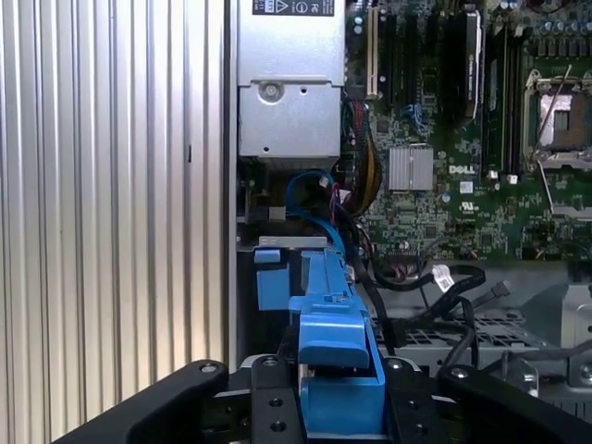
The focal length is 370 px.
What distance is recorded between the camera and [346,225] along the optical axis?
30.0 centimetres

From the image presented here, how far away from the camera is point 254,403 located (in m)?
0.09

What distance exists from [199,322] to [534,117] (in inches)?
16.18

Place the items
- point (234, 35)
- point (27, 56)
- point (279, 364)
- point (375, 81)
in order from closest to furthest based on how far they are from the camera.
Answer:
point (279, 364) < point (234, 35) < point (375, 81) < point (27, 56)

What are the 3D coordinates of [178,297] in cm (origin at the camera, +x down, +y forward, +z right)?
(7.8, 40.1, -13.1)

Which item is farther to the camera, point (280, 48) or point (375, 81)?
point (375, 81)

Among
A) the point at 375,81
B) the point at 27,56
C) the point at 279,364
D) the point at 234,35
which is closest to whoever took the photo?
the point at 279,364

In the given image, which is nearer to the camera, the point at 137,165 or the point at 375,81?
the point at 375,81

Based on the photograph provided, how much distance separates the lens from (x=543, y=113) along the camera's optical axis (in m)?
0.36

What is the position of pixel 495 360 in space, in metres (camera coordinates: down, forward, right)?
(0.107, 0.289, 0.158)

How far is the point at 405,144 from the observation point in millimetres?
366

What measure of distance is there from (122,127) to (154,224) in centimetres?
10.9

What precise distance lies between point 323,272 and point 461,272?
0.25 m

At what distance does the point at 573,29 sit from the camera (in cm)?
35.9

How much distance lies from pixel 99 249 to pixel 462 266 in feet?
1.28

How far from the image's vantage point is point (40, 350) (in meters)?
0.40

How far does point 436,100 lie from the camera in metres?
0.36

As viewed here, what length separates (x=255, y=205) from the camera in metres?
0.26

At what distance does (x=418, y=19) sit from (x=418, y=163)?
0.469 feet

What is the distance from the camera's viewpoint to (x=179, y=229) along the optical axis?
1.303 ft

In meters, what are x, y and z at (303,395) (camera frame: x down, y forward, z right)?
(0.047, 0.101, 0.002)

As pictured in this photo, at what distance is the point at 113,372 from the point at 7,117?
299 millimetres

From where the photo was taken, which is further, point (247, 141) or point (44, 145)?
point (44, 145)
